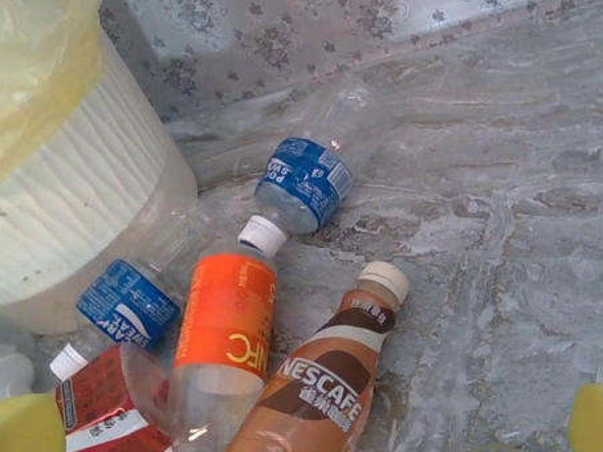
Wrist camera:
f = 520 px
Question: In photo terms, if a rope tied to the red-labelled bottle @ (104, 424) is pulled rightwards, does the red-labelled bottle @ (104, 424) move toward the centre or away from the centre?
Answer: Toward the centre

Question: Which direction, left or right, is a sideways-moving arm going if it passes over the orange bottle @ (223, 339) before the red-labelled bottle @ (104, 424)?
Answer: Left

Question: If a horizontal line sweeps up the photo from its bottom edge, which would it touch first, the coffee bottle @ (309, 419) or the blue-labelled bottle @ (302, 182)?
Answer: The coffee bottle

